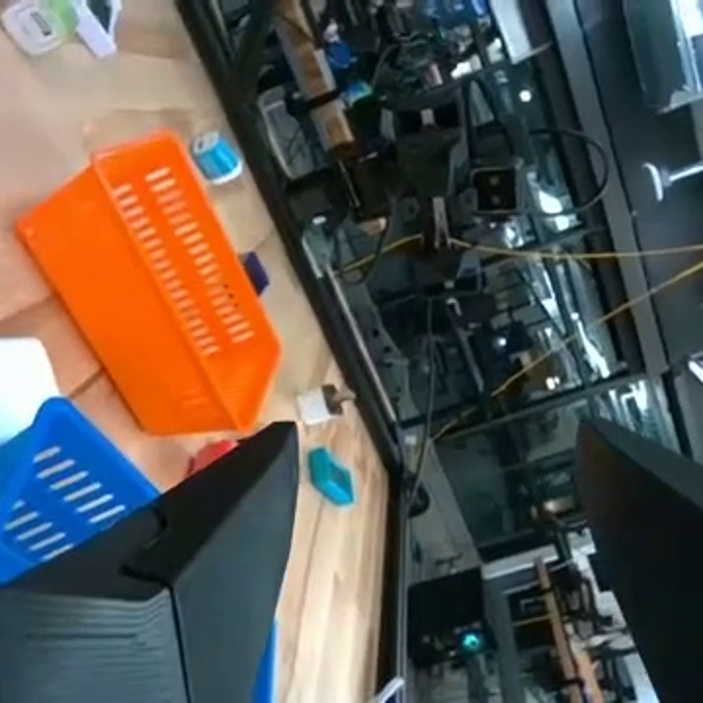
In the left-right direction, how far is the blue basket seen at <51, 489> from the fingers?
Maybe 5 inches left.
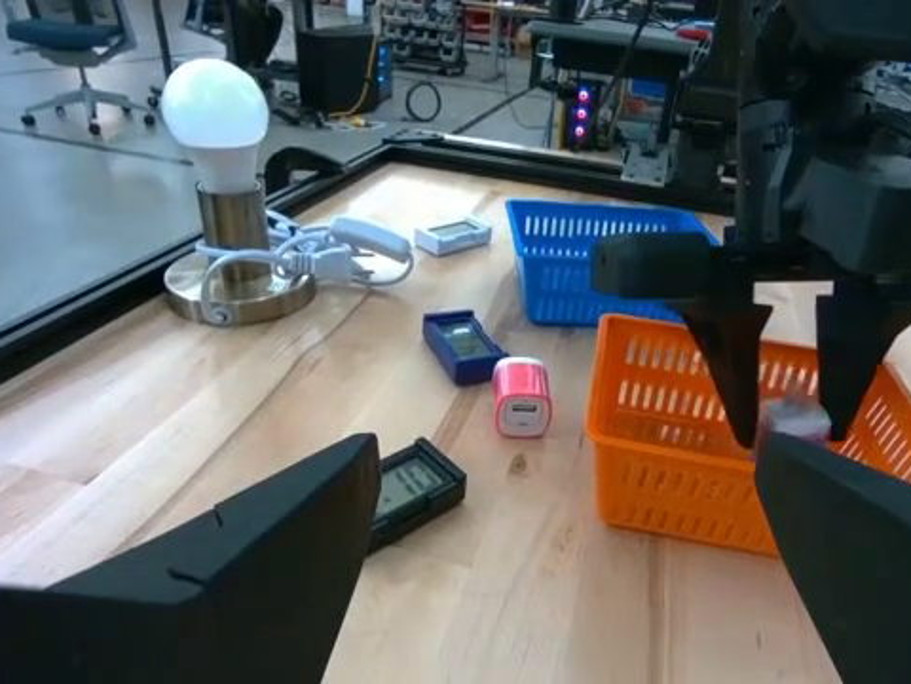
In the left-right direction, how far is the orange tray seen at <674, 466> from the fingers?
Maybe 2 inches right.
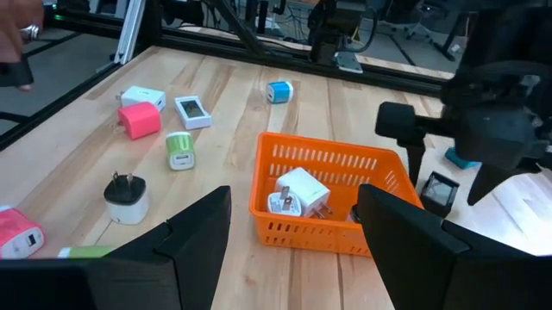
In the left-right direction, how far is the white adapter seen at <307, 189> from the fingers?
Maybe 1 inch right.
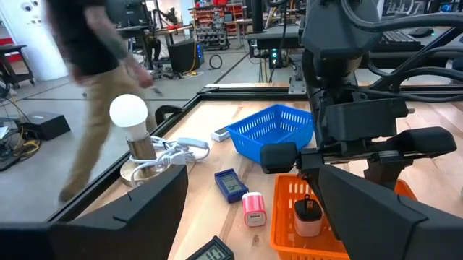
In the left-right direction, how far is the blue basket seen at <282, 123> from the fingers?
Maybe 4 inches right.
